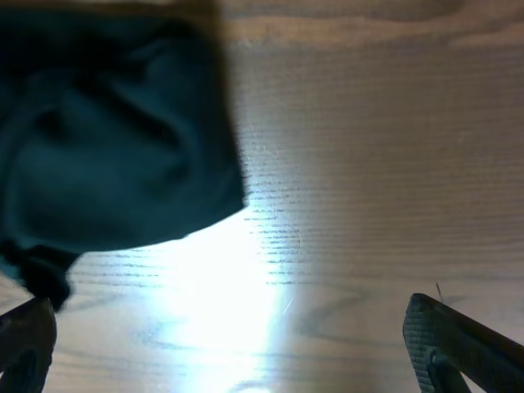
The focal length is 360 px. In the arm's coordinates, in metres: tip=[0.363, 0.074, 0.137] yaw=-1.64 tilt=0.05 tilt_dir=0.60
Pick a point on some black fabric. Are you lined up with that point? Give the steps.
Black fabric: at (59, 157)
Spot straight below the gripper: (235, 161)
Offset right in the picture: about -0.113 m
Offset up in the picture: about 0.004 m
Picture right, in the arm's axes = (cos(yaw), sin(yaw)) = (cos(-1.64), sin(-1.64)) = (-0.069, -0.998)
Picture up, in the arm's axes = (-sin(yaw), cos(yaw)) = (0.998, -0.069)
Move = offset right * picture right + offset up * picture up = -0.113 * (-0.069, -0.998) + 0.004 * (0.998, -0.069) = (0.012, 0.112) m
Goal = tip + move = (0.363, 0.074) + (0.012, 0.112) = (0.375, 0.186) m
Length of the move = sqrt(0.012^2 + 0.112^2) = 0.113 m
Lined up (within 0.02 m)? 0.113 >= 0.02, so no
